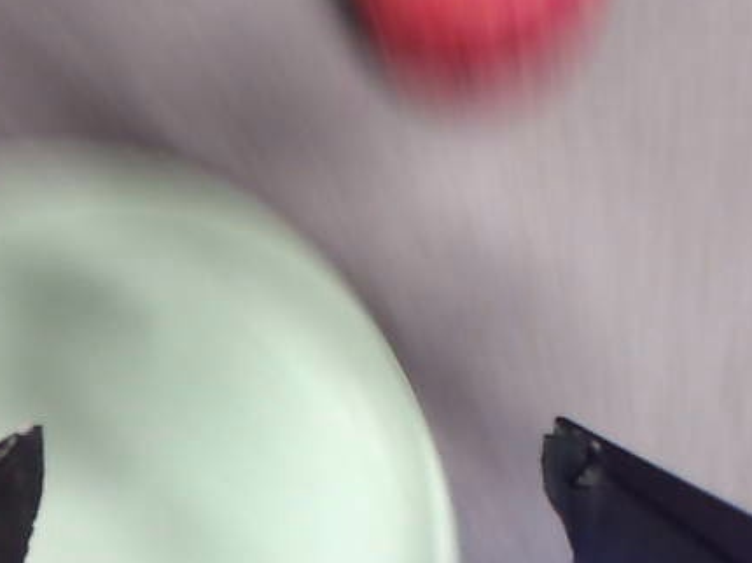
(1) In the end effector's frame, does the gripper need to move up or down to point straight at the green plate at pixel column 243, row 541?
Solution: It's down.
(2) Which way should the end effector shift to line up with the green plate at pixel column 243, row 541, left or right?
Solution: I'm going with left.
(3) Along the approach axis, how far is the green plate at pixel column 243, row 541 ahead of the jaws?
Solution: 7.0 centimeters ahead.
